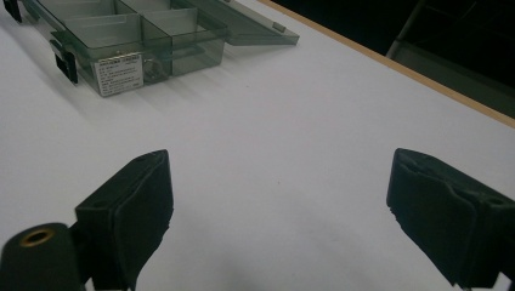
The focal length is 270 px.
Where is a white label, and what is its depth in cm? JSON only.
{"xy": [118, 69], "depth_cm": 19.9}
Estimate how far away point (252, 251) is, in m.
0.148
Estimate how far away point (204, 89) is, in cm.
24.7
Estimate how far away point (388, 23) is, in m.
1.420
